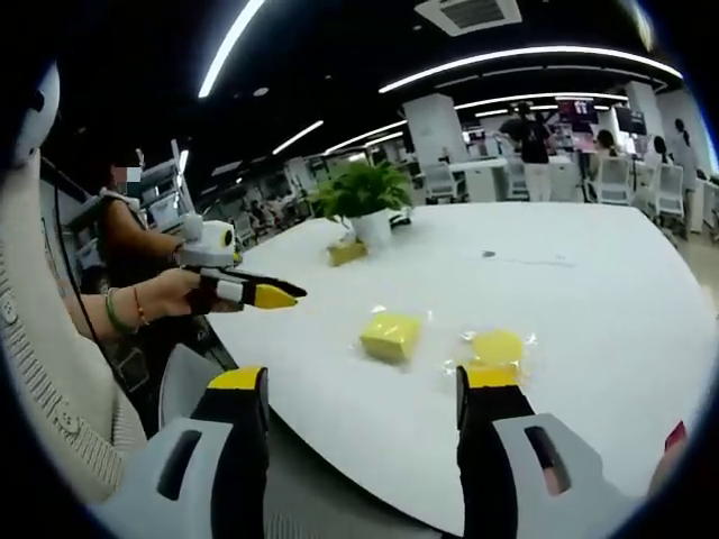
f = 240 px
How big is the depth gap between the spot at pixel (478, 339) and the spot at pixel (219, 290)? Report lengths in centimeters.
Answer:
Just about 4.5 centimetres.
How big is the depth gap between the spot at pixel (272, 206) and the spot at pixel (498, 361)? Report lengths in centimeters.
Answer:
Just about 497.2 centimetres.
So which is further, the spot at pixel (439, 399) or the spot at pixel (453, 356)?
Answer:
The more distant is the spot at pixel (453, 356).
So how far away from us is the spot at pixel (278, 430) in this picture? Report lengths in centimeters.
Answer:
28.2 centimetres or so.
